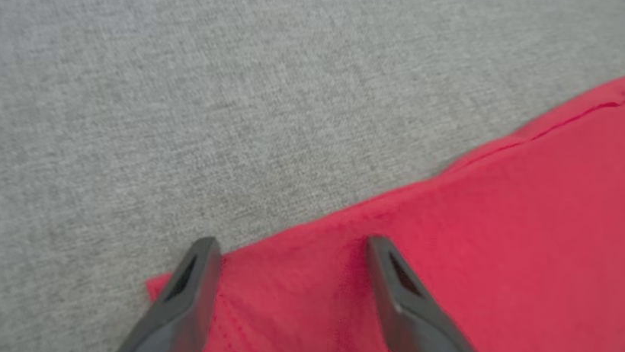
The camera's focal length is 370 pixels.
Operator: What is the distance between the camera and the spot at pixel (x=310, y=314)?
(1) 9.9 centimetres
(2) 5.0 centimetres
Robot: (1) 9.9 centimetres
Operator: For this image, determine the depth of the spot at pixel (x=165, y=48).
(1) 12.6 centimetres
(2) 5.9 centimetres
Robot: (1) 12.6 centimetres
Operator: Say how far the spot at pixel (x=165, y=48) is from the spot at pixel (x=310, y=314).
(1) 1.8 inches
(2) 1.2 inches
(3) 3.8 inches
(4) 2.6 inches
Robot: (3) 3.8 inches
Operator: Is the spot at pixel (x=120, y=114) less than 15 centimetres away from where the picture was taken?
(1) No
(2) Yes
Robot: (2) Yes
